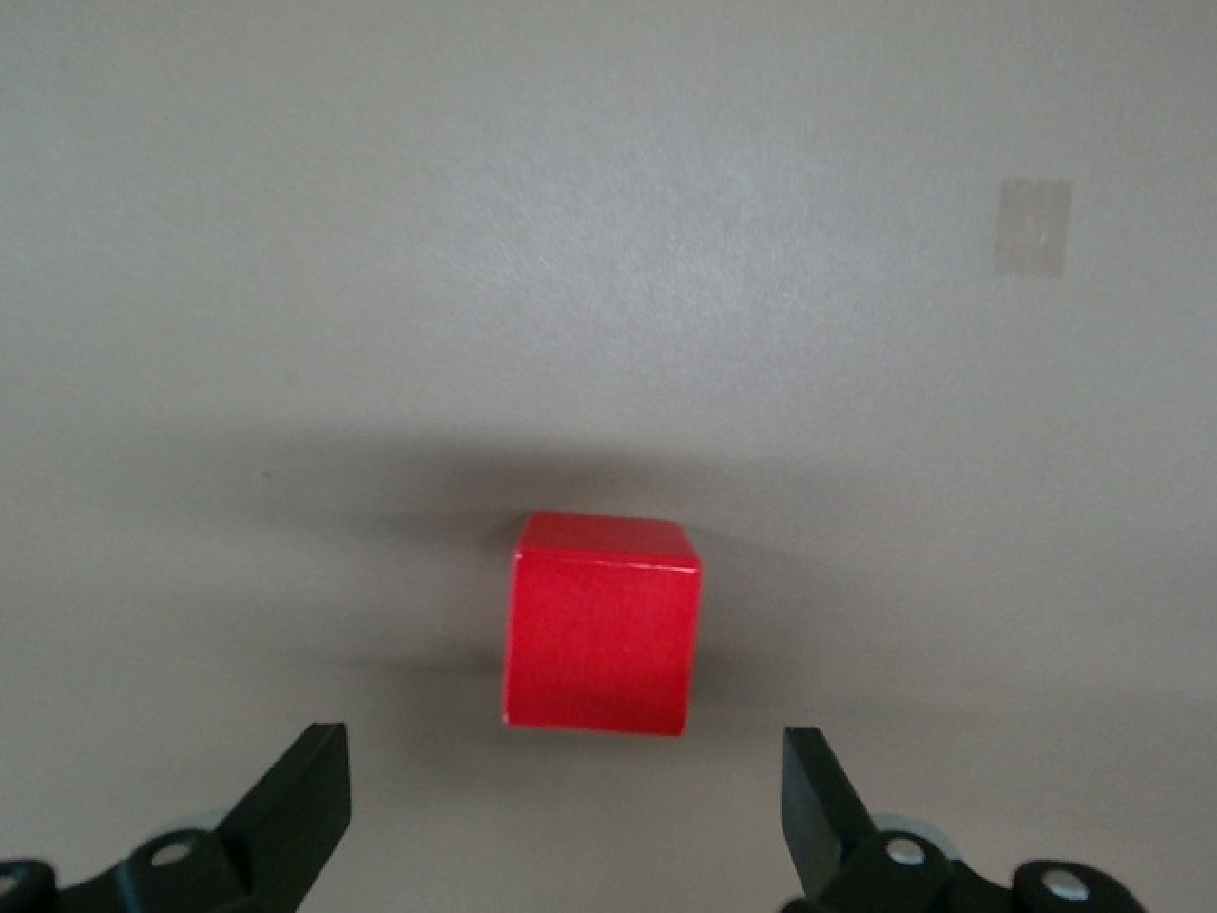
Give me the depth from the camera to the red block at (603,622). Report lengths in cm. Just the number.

18.6

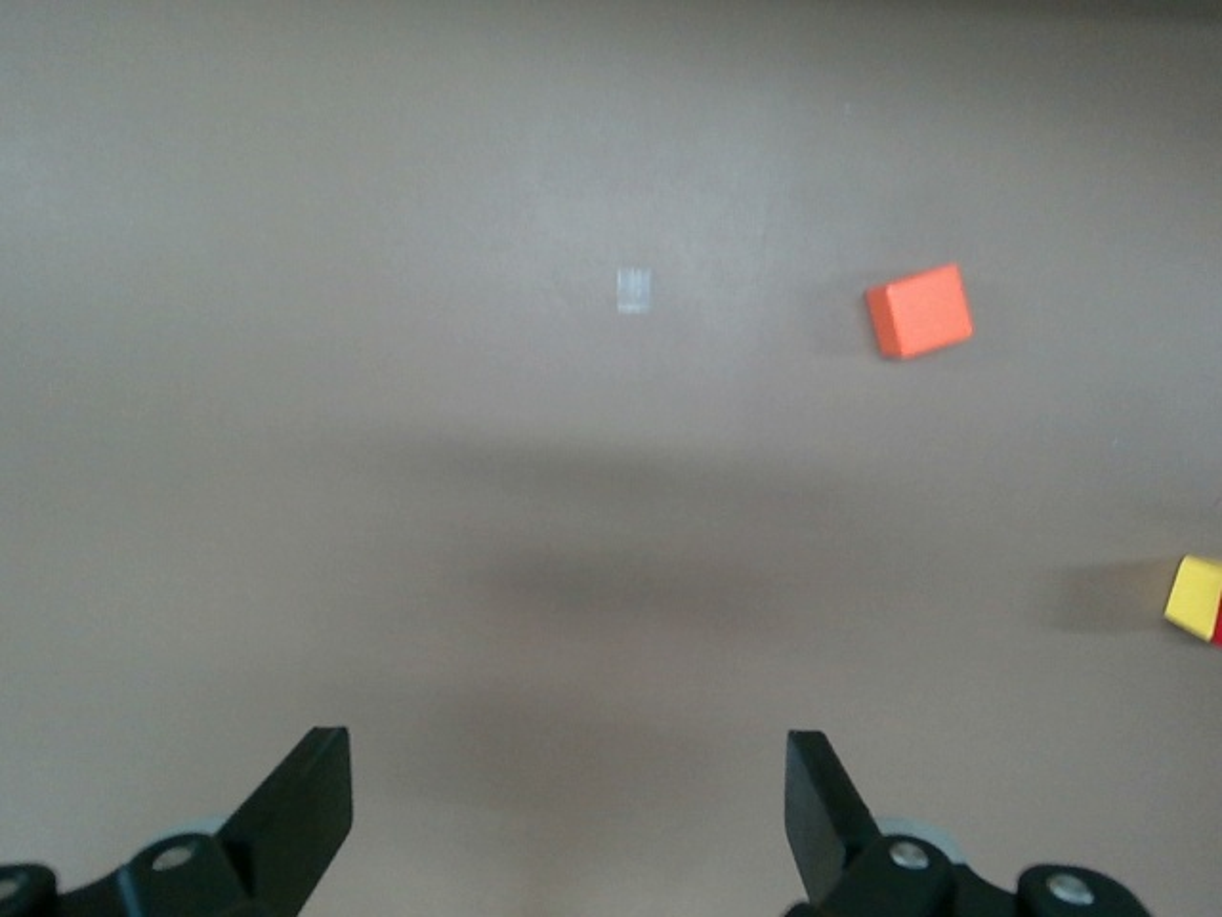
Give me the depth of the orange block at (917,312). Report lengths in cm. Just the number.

48.7

